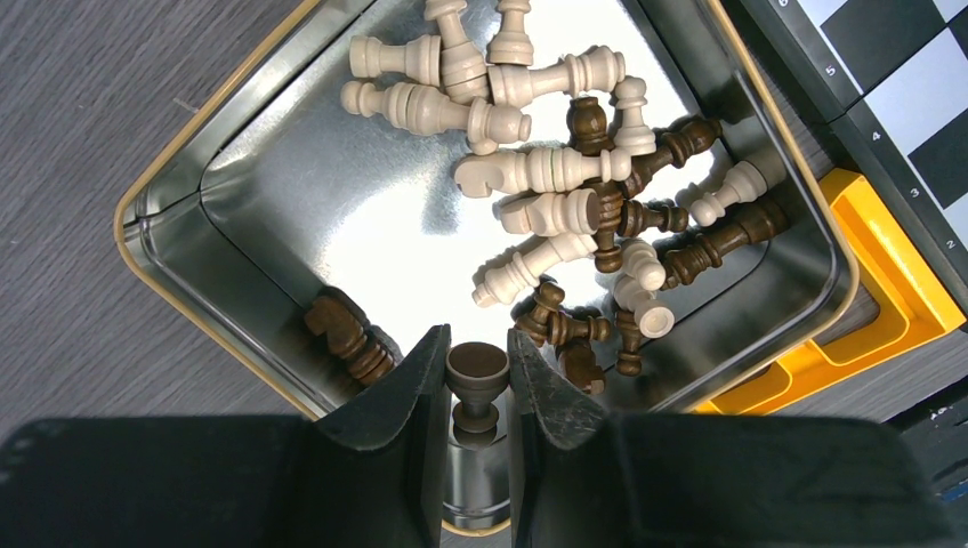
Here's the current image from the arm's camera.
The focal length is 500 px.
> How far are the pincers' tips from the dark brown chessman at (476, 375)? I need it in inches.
about 1.3 in
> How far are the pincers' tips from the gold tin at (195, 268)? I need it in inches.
about 4.2 in
